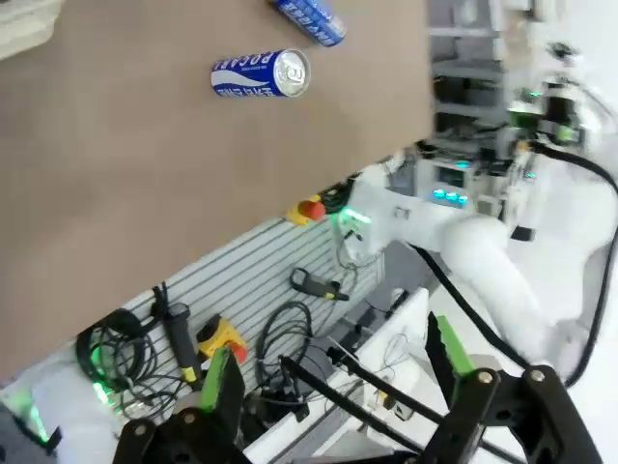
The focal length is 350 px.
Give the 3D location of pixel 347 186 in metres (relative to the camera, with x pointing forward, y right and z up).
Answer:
(0.840, 0.091, 0.124)

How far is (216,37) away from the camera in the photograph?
0.391 m

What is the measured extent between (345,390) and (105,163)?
3.018 ft

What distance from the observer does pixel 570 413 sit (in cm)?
6.6

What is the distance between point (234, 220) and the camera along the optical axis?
50.7 centimetres

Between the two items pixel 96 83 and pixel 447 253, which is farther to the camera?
pixel 447 253

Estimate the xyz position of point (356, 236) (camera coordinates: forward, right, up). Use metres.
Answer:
(0.901, 0.122, 0.002)

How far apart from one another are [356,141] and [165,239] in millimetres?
401

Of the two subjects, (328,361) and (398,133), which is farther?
(328,361)

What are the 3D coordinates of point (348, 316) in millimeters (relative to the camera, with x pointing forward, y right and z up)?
(1057, 119, -244)

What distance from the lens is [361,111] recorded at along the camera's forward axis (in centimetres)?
63.6

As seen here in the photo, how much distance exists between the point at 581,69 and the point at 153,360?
243.1 centimetres

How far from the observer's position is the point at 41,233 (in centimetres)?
31.1

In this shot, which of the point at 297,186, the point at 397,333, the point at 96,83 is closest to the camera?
the point at 96,83

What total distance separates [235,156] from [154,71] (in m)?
0.166

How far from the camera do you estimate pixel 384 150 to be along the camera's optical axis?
73.0cm

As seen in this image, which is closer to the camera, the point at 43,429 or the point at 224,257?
the point at 43,429

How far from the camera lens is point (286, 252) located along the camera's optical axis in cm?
79.4

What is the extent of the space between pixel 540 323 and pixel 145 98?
782 millimetres

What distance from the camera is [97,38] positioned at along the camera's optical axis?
28.7 centimetres

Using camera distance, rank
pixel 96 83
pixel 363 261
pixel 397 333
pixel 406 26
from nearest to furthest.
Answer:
pixel 96 83, pixel 406 26, pixel 363 261, pixel 397 333

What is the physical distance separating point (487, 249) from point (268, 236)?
0.451 meters

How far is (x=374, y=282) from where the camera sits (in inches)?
43.91
